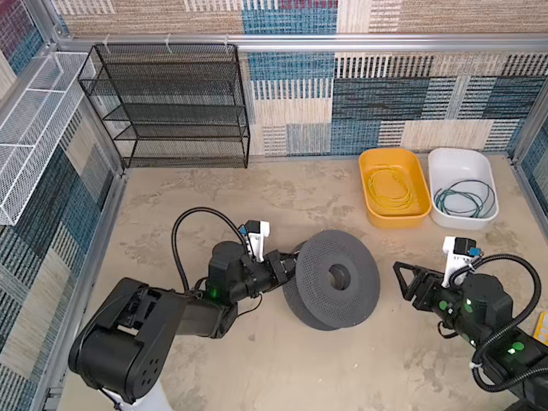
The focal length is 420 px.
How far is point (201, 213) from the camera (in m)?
0.83
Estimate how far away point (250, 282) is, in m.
0.80
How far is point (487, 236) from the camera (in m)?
1.06
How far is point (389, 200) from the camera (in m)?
1.11
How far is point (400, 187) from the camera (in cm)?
115.5
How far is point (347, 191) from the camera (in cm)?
115.6
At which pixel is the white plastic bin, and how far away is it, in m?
(463, 183), 1.141 m
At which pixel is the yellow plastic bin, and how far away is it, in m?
(394, 189), 1.150 m
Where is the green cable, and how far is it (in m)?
(465, 198), 1.131 m
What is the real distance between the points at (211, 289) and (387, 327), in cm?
40.5
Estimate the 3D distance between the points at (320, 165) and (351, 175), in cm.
9.7
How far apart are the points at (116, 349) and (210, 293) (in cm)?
28.5
